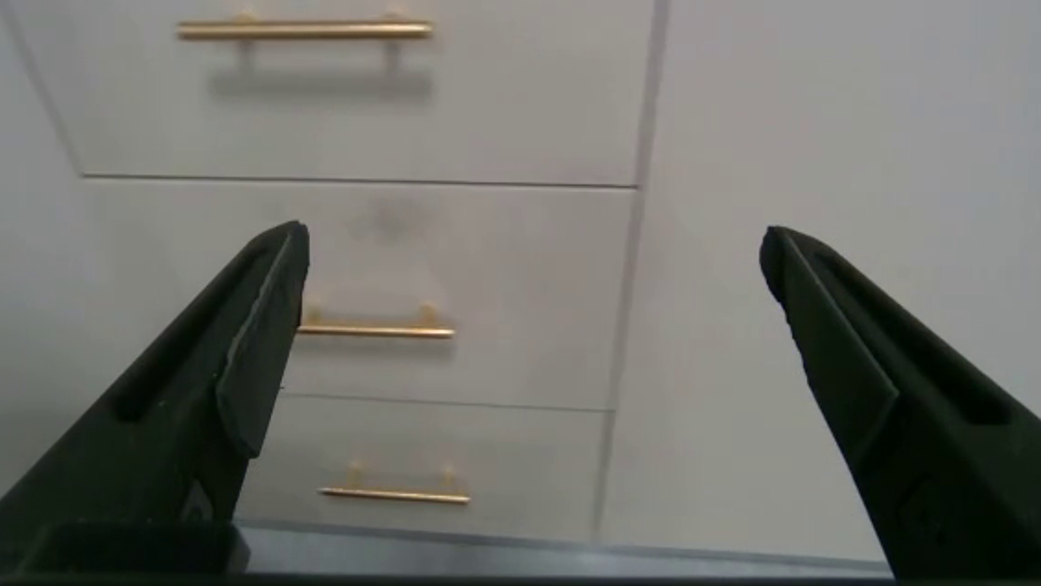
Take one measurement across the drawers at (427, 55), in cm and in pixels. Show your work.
True size: about 37.5 cm
Opposite edges: (35, 55), (645, 55)
Apparent size = 645 - 35 = 610 px
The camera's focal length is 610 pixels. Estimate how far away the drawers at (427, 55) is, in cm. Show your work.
Distance from the camera = focal length * true size / apparent size = 610 * 37.5 / 610 = 37.5 cm
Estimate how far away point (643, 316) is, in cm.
48.0
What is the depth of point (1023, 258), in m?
0.433
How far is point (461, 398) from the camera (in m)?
0.548
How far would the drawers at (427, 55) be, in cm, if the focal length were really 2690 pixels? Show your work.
Distance from the camera = focal length * true size / apparent size = 2690 * 37.5 / 610 = 165.4 cm
